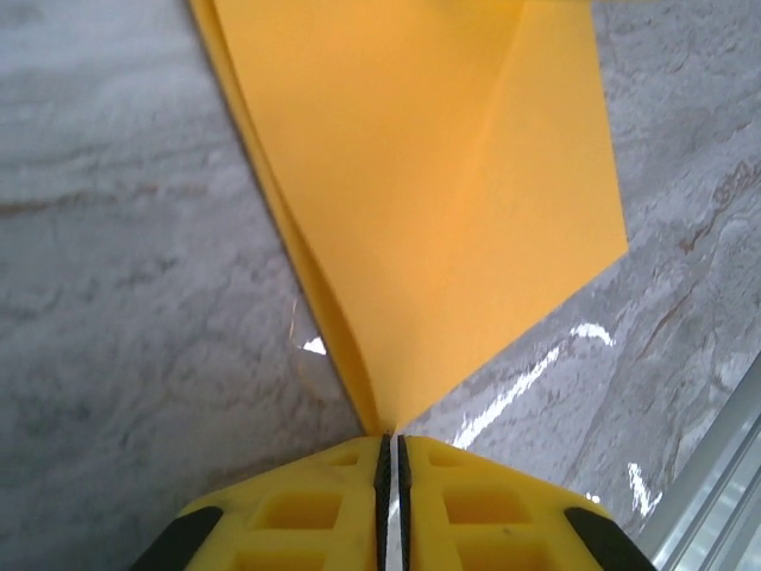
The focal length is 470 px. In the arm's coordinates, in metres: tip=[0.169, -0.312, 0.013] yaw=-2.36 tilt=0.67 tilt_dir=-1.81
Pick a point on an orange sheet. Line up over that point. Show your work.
Orange sheet: at (426, 137)
Spot straight below the gripper: (384, 455)
Gap right in the picture ≈ 0.007 m
Gap up in the picture ≈ 0.064 m
Picture right, in the arm's axes = (cos(yaw), sin(yaw)) = (cos(-2.36), sin(-2.36)) = (-0.710, -0.704)
Picture up, in the arm's axes = (-sin(yaw), cos(yaw)) = (0.704, -0.710)
Move = gap right · picture right + gap up · picture up = 0.007 · (-0.710, -0.704) + 0.064 · (0.704, -0.710) = (0.040, -0.050) m
Goal = tip + move = (0.169, -0.312) + (0.040, -0.050) = (0.209, -0.362) m
Distance to move = √(0.040² + (-0.050)²) = 0.064 m
Lined up already (within 0.02 m)? 0.064 ≥ 0.02, so no
